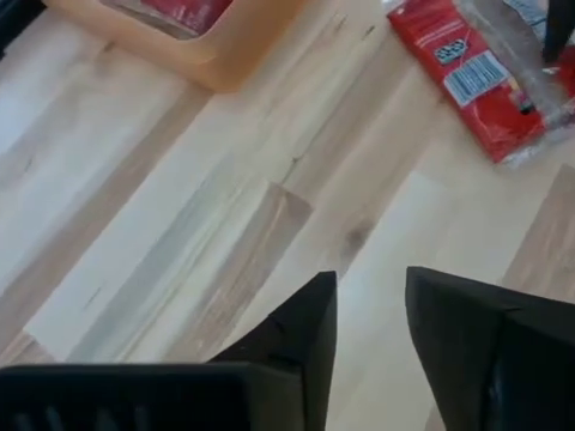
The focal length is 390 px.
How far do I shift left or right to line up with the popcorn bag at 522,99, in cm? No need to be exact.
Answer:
13 cm to the right
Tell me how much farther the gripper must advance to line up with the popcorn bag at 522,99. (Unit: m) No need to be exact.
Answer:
about 0.20 m
